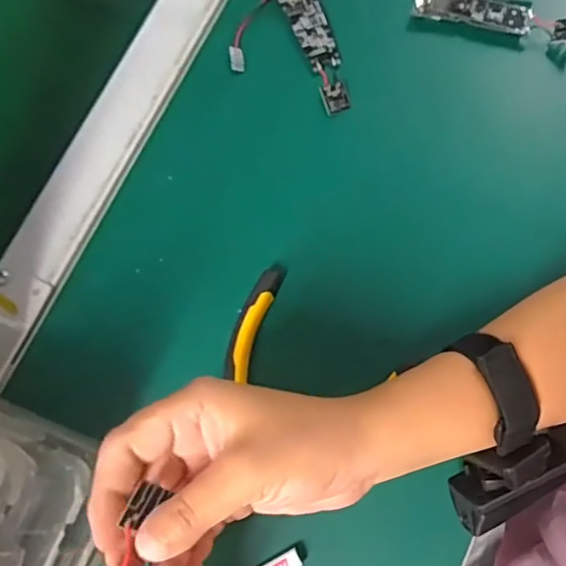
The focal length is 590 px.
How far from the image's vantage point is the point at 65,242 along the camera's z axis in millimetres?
424

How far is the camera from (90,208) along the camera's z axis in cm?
43.1

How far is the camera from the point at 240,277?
41.8 cm

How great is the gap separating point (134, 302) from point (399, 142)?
0.714 feet

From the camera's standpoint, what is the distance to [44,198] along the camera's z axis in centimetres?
44.0

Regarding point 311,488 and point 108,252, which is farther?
point 108,252

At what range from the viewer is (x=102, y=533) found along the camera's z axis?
9.19 inches

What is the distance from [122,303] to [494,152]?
279mm

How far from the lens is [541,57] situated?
1.345 feet

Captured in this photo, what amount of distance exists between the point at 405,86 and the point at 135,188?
7.88 inches

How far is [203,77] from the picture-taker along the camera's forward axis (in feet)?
1.47

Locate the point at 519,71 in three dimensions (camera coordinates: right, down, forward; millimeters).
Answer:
(172, -148, 418)

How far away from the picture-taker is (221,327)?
40.1 centimetres

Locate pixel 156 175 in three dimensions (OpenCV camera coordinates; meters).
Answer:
(-0.076, -0.065, 0.430)

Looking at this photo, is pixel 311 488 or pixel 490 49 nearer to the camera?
pixel 311 488

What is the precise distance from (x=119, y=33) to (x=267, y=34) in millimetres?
119

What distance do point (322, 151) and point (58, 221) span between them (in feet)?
0.59

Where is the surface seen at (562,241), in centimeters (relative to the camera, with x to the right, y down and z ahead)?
(21.2, -3.1, 41.8)

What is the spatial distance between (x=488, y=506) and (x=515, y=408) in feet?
0.17

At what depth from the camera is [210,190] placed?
427mm
